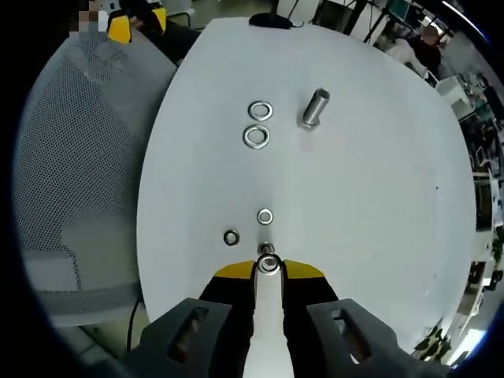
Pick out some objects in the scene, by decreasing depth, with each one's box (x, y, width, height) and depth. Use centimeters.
- silver metal washer: [248, 101, 25, 21], 22.5 cm
- silver metal washer: [243, 124, 27, 26], 21.4 cm
- silver metal bolt: [300, 88, 30, 42], 20.9 cm
- silver metal washer: [257, 208, 16, 17], 20.1 cm
- silver metal washer: [223, 230, 17, 16], 19.2 cm

